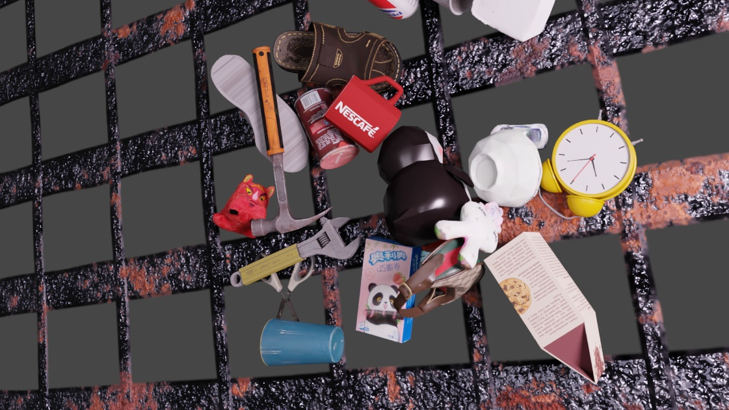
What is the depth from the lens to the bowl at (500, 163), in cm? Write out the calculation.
Edges: (504, 130), (504, 206)
Physical size across the view ≈ 11.1 cm
Apparent size = 206 − 130 = 76 px
Focal length ≈ 600 px
Distance = focal length × physical size / apparent size = 600 × 11.1 / 76 = 87.6 cm
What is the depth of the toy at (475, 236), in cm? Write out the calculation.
Edges: (446, 240), (496, 202)
Physical size across the view ≈ 8.5 cm
Apparent size = √((496 − 446)² + (240 − 202)²) = 63 px
Distance = focal length × physical size / apparent size = 600 × 8.5 / 63 = 81.0 cm
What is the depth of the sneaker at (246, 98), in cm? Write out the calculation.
Edges: (223, 55), (301, 170)
Physical size across the view ≈ 24.9 cm
Apparent size = √((301 − 223)² + (170 − 55)²) = 139 px
Distance = focal length × physical size / apparent size = 600 × 24.9 / 139 = 107.5 cm
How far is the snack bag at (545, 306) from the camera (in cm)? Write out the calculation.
Edges: (504, 244), (599, 380)
Physical size across the view ≈ 22.7 cm
Apparent size = √((599 − 504)² + (380 − 244)²) = 166 px
Distance = focal length × physical size / apparent size = 600 × 22.7 / 166 = 82.0 cm
